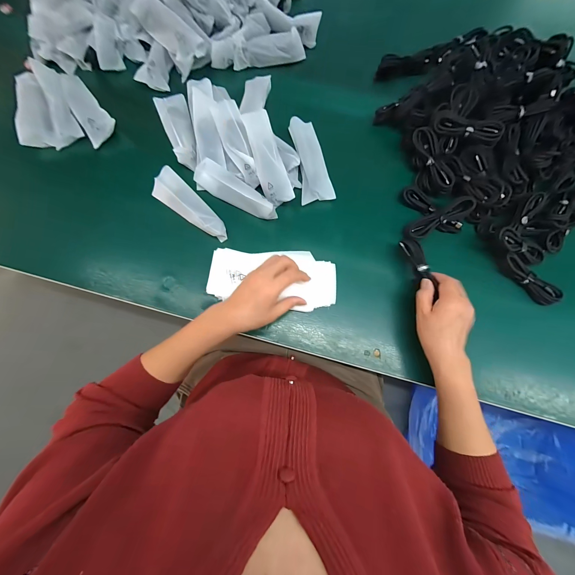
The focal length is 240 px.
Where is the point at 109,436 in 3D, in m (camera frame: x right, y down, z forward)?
(-0.196, 0.164, 0.265)

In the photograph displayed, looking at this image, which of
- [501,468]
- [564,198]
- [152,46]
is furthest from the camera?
[152,46]

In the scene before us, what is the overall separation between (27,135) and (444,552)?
0.773 m

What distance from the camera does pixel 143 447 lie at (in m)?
0.218

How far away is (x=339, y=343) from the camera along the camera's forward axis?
15.49 inches

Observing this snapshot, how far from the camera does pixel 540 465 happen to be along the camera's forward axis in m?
1.033

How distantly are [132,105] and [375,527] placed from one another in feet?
2.612

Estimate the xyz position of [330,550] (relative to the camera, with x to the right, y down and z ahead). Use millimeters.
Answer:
(28, 168, 154)

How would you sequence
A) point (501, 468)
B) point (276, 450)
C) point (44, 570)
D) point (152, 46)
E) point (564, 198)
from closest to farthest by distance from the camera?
point (44, 570) → point (276, 450) → point (501, 468) → point (564, 198) → point (152, 46)

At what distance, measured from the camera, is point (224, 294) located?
1.269 feet

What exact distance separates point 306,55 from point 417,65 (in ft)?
0.739

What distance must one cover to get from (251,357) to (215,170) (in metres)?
0.328

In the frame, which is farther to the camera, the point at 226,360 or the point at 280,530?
the point at 226,360

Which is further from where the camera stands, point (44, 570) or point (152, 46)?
point (152, 46)

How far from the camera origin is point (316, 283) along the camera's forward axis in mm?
398

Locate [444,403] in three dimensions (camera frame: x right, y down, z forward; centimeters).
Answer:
(21.7, 16.1, 33.4)

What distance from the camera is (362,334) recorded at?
397 mm

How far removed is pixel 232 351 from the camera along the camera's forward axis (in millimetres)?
459

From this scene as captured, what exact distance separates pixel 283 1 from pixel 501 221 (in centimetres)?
62.5

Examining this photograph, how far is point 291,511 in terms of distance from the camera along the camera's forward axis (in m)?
0.174

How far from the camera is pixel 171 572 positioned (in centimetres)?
13.8

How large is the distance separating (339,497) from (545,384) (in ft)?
1.404

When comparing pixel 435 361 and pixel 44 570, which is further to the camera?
pixel 435 361
